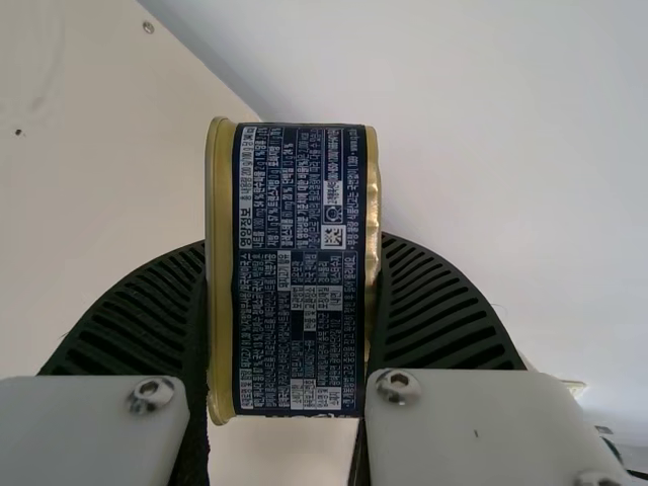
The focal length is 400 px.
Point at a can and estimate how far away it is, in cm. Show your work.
Location: (294, 189)
Opposite edges: (293, 124), (293, 415)
Span in pixels = 415 - 124 = 291 px
Physical span ≈ 8.0 cm
Distance from the camera = focal length · physical span / span in pixels = 400 · 8.0 / 291 = 11.0 cm
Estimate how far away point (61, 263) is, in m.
0.398
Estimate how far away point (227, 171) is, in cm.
10.4
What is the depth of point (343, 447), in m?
0.721
